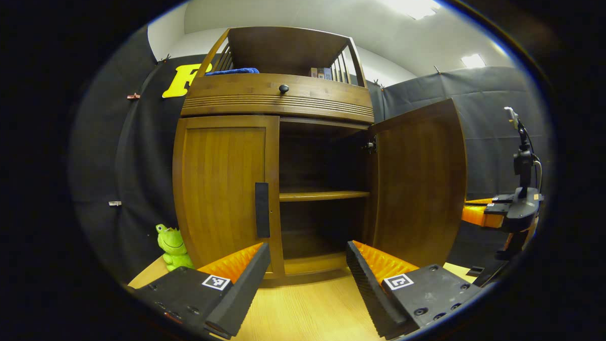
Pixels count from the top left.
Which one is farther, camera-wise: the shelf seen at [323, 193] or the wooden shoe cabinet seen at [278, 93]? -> The shelf.
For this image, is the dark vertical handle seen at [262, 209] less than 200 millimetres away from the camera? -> No.
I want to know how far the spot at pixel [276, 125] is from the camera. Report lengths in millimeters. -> 389 millimetres.
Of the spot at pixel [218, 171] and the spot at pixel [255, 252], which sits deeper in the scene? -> The spot at pixel [218, 171].
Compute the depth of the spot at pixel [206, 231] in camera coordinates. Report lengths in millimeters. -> 344 millimetres.
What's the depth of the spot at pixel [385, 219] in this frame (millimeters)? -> 375 millimetres.
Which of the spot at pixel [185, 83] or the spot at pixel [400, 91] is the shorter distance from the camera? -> The spot at pixel [185, 83].
